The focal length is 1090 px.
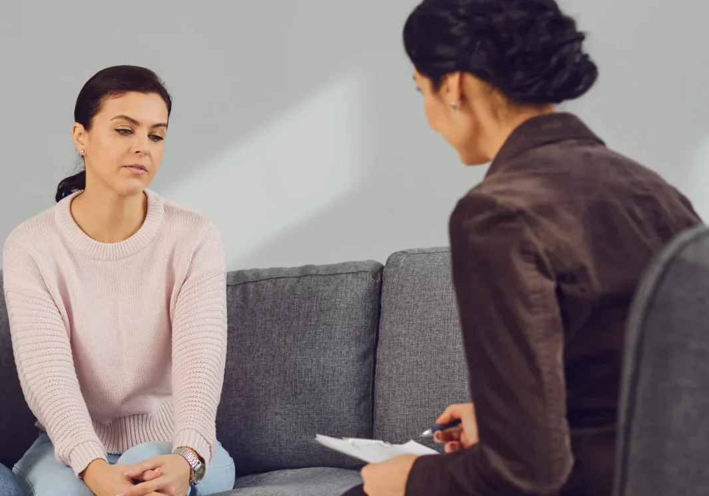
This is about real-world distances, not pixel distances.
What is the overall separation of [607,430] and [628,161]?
0.28 meters

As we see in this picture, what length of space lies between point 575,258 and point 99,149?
119cm

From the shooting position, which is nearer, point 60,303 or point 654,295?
point 654,295

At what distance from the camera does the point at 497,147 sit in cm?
125

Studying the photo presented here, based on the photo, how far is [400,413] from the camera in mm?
2254

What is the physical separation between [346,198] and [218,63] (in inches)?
20.6

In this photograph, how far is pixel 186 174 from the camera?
120 inches

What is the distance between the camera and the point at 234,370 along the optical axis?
234cm

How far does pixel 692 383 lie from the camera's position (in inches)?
33.5

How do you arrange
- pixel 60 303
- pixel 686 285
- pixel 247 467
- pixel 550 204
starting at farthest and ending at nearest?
pixel 247 467
pixel 60 303
pixel 550 204
pixel 686 285

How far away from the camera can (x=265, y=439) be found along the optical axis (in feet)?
7.56

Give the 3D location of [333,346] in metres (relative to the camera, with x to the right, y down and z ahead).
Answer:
(-0.05, 0.21, 2.33)

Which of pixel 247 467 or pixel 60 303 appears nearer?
pixel 60 303

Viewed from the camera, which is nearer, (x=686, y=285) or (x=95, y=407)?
(x=686, y=285)

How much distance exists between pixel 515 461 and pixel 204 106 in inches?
85.5

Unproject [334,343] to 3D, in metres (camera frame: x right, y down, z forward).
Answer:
(-0.04, 0.20, 2.33)

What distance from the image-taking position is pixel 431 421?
222 cm

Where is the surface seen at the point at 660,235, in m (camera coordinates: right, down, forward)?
(0.29, -0.01, 1.08)

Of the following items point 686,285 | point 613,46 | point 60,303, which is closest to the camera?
point 686,285

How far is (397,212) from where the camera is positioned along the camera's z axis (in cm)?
295

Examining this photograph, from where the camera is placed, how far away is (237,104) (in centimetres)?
302

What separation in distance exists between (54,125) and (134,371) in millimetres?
1335

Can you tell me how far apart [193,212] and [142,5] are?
3.84 feet
